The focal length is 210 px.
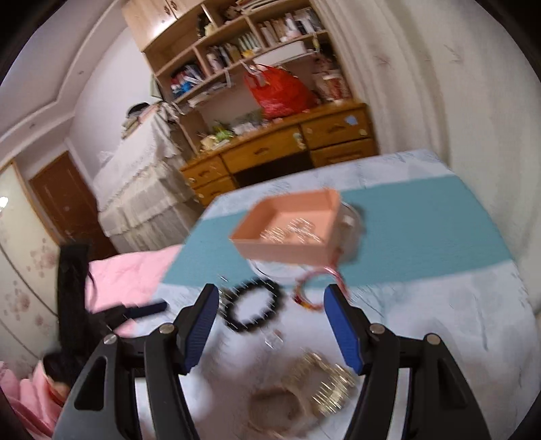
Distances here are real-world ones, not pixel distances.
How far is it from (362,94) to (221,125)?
3.629 ft

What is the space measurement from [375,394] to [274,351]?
0.193 m

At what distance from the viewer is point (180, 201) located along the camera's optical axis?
135.7 centimetres

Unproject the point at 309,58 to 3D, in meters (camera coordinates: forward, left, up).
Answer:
(1.005, -0.258, 1.170)

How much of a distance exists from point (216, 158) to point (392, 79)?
1012 mm

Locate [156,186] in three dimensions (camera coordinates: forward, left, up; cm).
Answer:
(127.5, 80.9, 33.0)

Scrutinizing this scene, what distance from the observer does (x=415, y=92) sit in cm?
36.3

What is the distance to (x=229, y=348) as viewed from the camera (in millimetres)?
237

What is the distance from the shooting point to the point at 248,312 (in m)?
0.273

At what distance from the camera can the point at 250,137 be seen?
1.022 meters

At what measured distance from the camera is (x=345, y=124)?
86.0 cm

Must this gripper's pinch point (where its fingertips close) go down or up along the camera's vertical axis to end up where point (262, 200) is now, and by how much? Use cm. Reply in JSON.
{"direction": "up", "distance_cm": 10.1}

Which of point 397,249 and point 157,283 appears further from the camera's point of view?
point 157,283

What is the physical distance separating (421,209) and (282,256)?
241 millimetres

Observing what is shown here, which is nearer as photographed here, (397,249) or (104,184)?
(397,249)

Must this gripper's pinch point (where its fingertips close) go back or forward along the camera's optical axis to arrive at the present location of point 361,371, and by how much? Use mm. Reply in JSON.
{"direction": "back", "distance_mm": 71}

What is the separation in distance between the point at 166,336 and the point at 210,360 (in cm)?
21.1

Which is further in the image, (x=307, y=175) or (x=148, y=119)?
(x=148, y=119)

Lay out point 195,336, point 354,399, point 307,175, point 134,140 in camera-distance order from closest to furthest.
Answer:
point 195,336
point 354,399
point 307,175
point 134,140

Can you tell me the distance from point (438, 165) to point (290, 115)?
0.946 m

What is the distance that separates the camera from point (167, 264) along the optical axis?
736mm

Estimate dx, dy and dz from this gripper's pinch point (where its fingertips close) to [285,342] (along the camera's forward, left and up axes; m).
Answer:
(0.088, -0.016, -0.090)

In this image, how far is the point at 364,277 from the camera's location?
0.238 meters

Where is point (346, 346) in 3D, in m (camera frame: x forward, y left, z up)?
(0.077, -0.033, -0.049)

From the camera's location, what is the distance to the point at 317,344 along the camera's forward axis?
19.9cm

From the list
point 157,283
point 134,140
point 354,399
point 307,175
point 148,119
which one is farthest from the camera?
point 134,140

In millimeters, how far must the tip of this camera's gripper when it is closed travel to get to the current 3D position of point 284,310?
139
